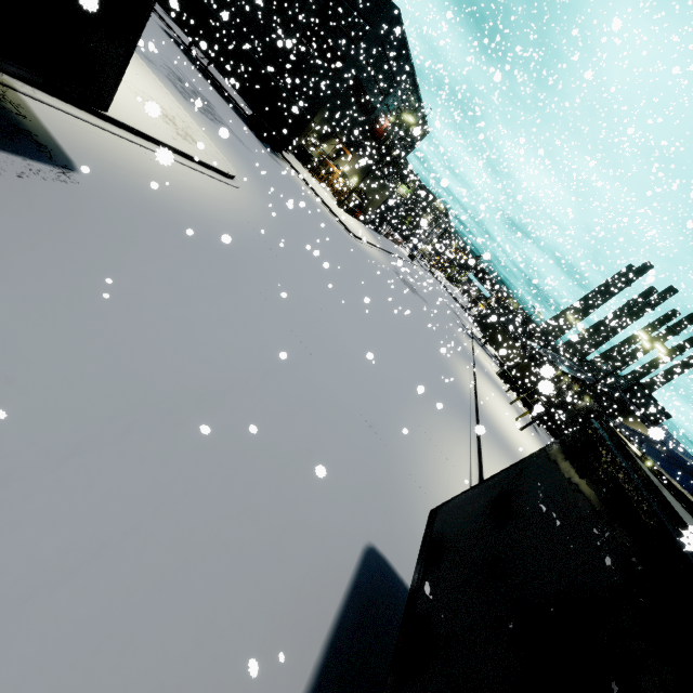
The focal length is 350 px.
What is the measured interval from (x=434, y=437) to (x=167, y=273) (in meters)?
9.68

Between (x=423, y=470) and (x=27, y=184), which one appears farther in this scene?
(x=423, y=470)

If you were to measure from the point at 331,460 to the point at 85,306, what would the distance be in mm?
4960

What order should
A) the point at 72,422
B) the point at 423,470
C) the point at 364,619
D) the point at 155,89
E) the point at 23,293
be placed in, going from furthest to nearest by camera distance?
the point at 155,89
the point at 423,470
the point at 364,619
the point at 23,293
the point at 72,422

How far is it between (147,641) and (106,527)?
1.12 metres

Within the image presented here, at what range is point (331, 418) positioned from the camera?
8047mm

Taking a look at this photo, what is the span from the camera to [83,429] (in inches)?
157

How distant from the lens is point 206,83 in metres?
27.0

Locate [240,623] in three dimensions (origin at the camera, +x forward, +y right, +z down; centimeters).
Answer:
(385, -117, 307)

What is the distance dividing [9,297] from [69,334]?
0.76 m

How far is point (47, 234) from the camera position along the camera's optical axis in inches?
217

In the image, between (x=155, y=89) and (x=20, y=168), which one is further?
(x=155, y=89)

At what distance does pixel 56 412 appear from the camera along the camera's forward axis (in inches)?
154

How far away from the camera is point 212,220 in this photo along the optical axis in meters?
10.6

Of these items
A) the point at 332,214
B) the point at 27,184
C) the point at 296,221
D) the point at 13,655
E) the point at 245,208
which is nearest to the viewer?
the point at 13,655

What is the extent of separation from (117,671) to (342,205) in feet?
119

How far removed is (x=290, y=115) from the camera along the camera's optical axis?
26359 millimetres

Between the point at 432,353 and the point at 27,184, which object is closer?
the point at 27,184

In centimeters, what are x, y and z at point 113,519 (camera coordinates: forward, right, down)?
(361, -243, 180)

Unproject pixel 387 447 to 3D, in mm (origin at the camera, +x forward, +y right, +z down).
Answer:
(9094, 1066, 2657)

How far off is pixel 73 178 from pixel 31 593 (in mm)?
7365

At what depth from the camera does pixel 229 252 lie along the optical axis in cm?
991

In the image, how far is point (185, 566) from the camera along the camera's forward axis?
3.82 meters
